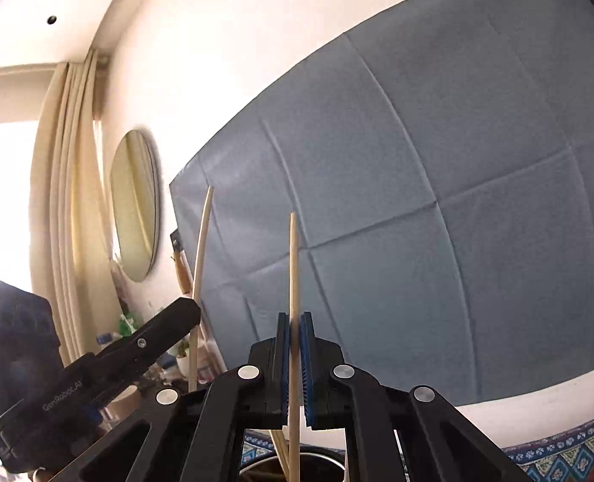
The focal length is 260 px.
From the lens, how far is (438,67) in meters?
0.256

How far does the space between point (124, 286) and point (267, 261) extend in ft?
3.142

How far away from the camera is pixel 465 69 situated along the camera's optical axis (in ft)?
0.767

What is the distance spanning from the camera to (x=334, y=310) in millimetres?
400

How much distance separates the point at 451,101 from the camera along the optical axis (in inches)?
10.15

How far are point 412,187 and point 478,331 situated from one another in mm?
211

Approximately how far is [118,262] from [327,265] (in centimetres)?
112.0

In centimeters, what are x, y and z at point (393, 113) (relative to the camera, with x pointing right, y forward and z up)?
(13.1, 30.8, 17.4)

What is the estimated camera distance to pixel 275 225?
453 millimetres

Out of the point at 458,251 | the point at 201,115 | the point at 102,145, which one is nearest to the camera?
the point at 458,251

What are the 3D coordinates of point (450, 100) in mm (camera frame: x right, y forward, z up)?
(198, 258, 184)

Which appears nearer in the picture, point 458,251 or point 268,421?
point 268,421

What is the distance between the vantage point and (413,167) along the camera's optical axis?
1.002ft

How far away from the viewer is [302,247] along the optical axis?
1.393 ft

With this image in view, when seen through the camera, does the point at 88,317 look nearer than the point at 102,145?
Yes

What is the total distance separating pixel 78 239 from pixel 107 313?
368 mm

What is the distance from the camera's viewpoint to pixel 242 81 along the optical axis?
463 millimetres

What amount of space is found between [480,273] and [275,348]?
29.4 centimetres

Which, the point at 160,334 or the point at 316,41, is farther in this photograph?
the point at 316,41

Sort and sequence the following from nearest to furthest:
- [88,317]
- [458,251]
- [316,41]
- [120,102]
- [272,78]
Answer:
[458,251] < [316,41] < [272,78] < [88,317] < [120,102]

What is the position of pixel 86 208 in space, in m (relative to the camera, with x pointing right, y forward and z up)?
(-1.024, 0.971, 0.181)

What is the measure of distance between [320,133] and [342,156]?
5.3cm

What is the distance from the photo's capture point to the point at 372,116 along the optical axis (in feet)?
1.072
